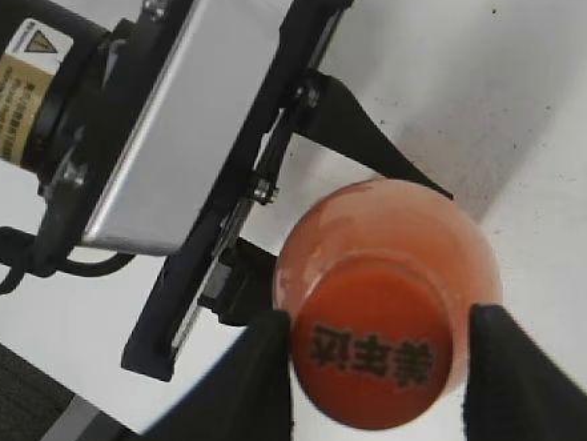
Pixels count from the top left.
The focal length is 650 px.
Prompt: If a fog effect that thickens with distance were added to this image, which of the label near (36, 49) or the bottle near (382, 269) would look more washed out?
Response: The label.

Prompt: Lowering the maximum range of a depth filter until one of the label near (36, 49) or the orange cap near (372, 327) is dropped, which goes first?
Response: The label.

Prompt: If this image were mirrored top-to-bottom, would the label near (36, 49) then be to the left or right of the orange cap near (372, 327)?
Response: Left.

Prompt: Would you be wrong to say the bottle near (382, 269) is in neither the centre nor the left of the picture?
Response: No.

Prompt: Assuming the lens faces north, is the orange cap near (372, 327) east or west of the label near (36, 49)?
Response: East.

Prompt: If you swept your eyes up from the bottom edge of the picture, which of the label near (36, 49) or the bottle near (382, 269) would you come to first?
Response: The bottle.

